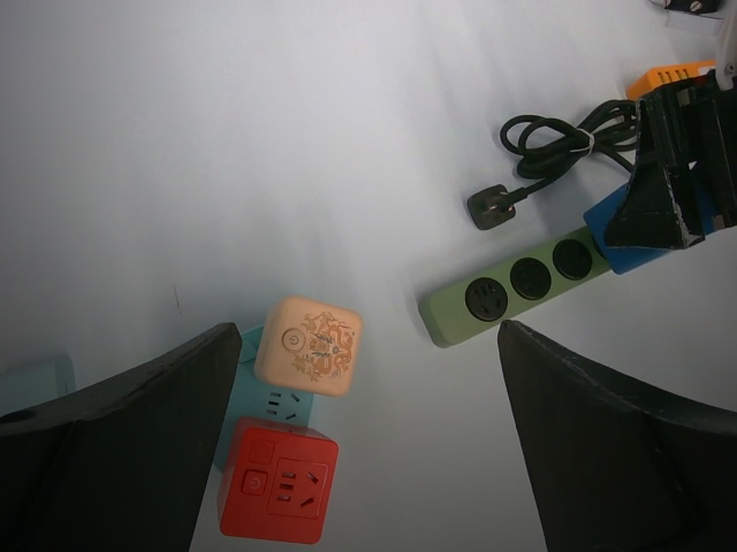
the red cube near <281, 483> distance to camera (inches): 10
